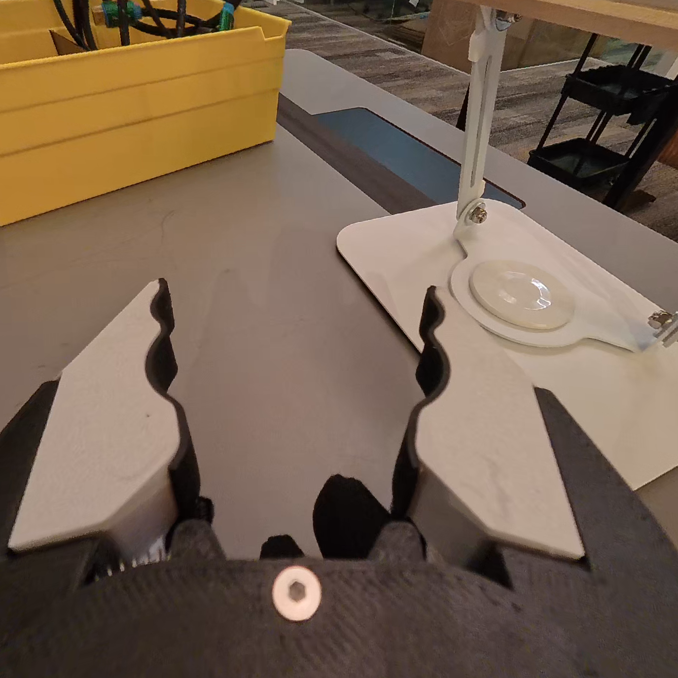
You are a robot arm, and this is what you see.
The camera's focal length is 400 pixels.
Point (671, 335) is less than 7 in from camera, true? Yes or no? No.
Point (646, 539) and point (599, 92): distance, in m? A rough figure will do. Straight line: 1.95 m.
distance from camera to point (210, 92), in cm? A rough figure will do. Point (210, 92) sits about 31 cm away.
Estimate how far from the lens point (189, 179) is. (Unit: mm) Roughly 338 mm.
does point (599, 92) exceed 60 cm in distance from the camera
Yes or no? Yes.
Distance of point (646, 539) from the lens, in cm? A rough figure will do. I'd say 7 cm.
